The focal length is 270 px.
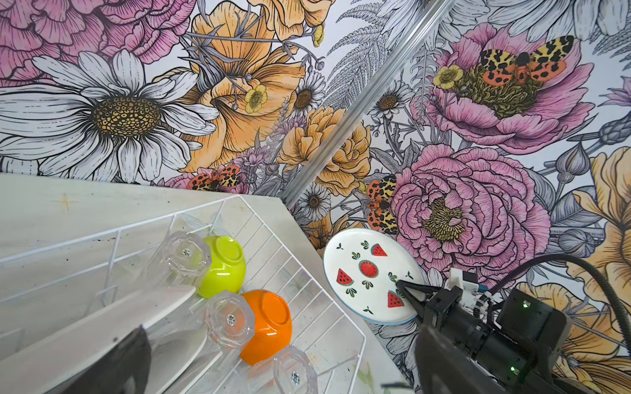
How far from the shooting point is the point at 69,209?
1.244ft

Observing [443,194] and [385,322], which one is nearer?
[385,322]

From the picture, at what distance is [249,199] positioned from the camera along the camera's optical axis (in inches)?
29.94

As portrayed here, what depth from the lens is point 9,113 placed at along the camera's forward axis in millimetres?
323

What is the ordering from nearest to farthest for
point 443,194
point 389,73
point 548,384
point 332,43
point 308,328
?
1. point 548,384
2. point 308,328
3. point 332,43
4. point 443,194
5. point 389,73

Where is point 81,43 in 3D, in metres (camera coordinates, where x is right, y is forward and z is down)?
(-0.319, 0.328, -0.196)

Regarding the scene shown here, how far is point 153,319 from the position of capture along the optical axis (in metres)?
0.184

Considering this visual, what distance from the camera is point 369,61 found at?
744mm

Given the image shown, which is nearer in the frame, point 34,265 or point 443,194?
point 34,265

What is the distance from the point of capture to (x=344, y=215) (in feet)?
2.826

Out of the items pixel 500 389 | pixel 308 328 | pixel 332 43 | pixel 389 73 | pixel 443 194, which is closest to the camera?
pixel 500 389

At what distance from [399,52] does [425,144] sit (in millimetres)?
252

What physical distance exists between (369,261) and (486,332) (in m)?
0.218

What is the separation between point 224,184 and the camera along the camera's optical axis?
0.716 m

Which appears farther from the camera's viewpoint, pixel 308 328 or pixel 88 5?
pixel 308 328

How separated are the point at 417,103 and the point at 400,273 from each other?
43.7 cm

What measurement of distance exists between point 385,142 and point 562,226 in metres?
0.411

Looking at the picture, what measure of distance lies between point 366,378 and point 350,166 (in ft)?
1.707

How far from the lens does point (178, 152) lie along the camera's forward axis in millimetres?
545

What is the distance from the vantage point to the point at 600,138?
59.1 centimetres

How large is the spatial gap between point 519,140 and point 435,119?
18.0cm

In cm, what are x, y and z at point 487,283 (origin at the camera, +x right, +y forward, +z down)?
(38.5, 67.2, 18.5)

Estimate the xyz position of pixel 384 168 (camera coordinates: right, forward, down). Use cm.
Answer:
(19.3, 80.4, -7.8)
